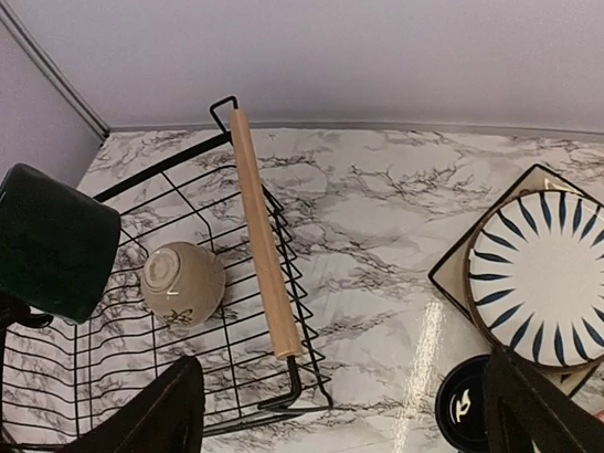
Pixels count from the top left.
Horizontal move in the image needed to bring the striped plate at (557, 273) to the dark mug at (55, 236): left.
the depth move for the striped plate at (557, 273) to reach the dark mug, relative to the camera, is closer
